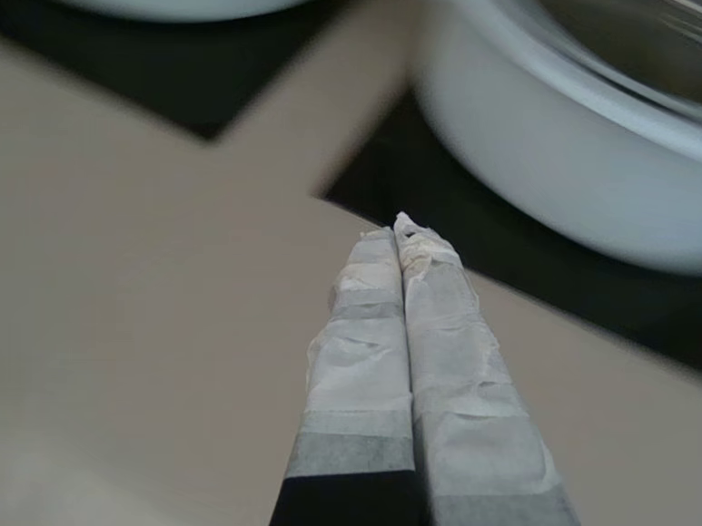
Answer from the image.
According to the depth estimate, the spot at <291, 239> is 36.8 cm from the camera.
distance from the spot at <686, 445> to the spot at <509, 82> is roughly 23.3 cm
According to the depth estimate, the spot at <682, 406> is 33.6 cm from the camera.
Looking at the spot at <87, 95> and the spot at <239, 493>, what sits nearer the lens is the spot at <239, 493>.
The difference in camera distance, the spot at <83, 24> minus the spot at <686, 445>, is 13.7 cm.
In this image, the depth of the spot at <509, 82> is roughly 35.6 cm.
